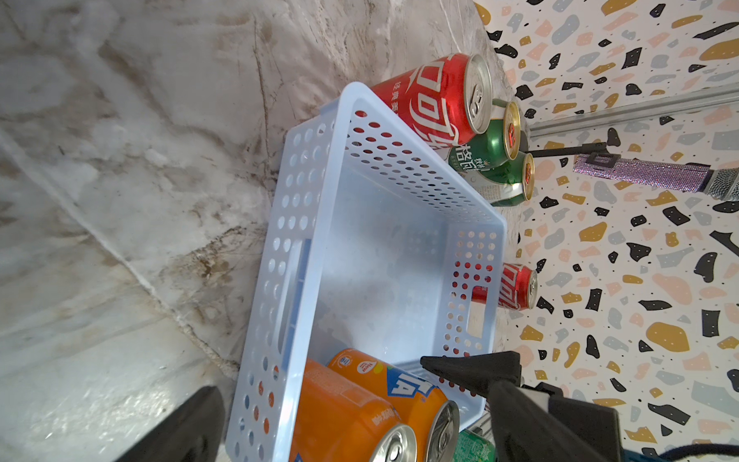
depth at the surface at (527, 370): 0.77 m.
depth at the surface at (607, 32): 0.53 m.
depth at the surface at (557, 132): 0.81 m.
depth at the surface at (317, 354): 0.25 m.
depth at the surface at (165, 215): 0.16 m.
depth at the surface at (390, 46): 0.32 m.
